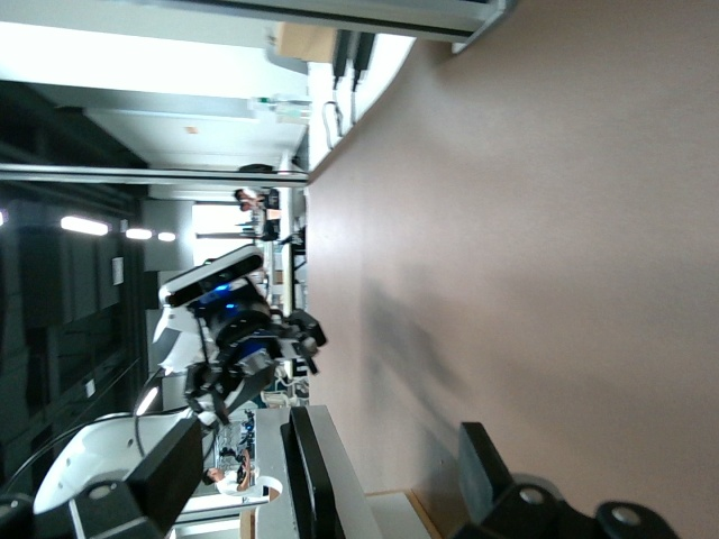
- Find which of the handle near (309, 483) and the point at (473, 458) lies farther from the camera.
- The handle near (309, 483)
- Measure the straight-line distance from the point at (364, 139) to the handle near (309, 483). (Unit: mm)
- 584 millimeters
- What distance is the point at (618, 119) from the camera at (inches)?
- 8.7 inches
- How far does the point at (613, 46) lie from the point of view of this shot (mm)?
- 224 millimeters
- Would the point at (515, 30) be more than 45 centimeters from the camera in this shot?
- No
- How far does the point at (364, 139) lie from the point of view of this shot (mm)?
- 737 millimeters
